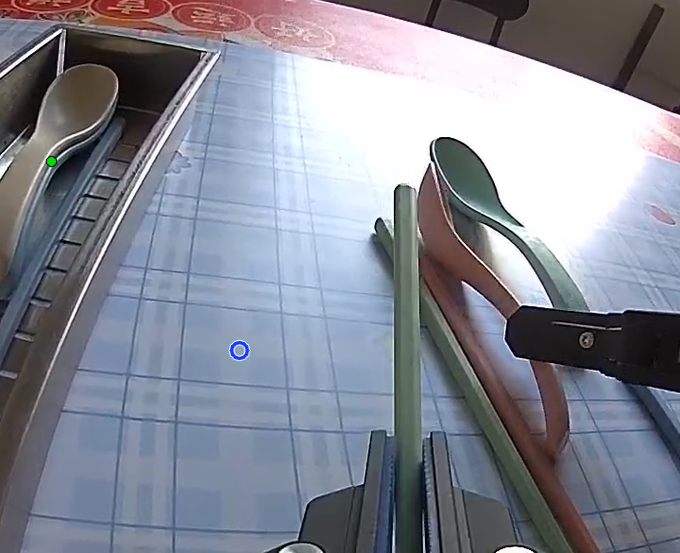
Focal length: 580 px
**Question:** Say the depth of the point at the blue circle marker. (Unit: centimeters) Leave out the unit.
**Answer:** 19.2

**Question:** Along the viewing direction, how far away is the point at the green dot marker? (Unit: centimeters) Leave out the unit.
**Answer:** 20.4

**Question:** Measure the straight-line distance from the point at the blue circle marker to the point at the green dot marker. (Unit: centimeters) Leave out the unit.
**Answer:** 10.6

